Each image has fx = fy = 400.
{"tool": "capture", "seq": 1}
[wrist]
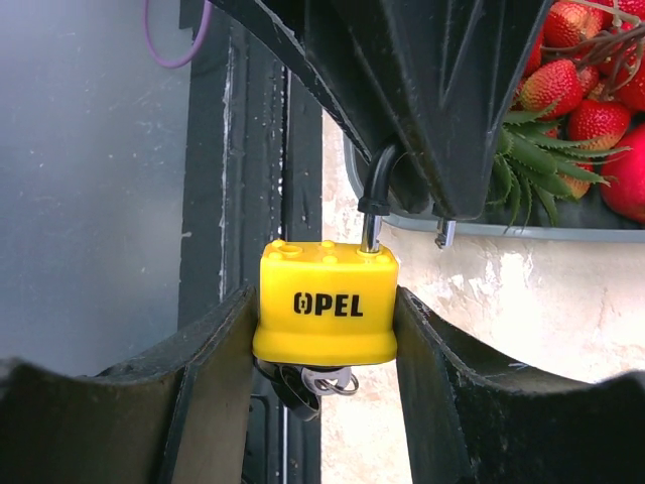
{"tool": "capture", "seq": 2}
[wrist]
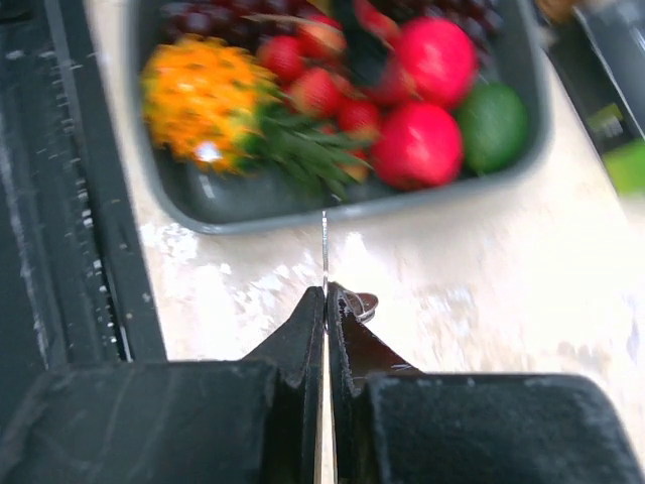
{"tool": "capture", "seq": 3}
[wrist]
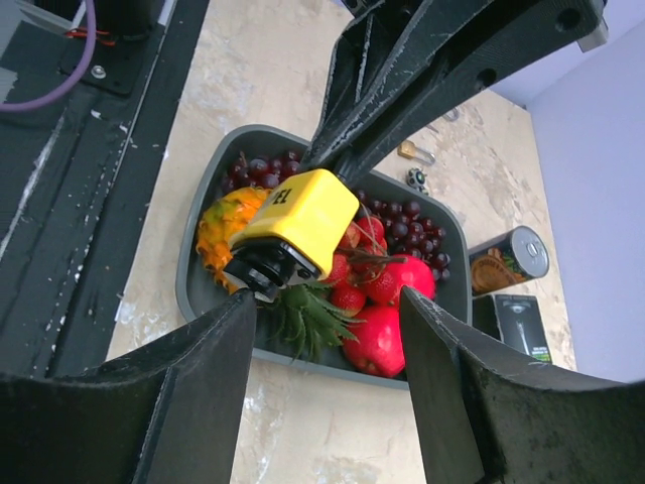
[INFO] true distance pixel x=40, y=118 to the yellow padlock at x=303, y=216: 39.8cm
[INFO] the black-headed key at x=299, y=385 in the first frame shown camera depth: 14.0cm
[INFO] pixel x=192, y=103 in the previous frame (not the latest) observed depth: 28.7cm
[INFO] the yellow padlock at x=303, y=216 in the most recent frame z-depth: 13.5cm
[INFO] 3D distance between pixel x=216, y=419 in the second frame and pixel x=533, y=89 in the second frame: 40.3cm
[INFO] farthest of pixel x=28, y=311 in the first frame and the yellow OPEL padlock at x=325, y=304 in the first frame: pixel x=28, y=311 in the first frame
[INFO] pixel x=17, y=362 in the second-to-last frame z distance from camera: 35.0cm
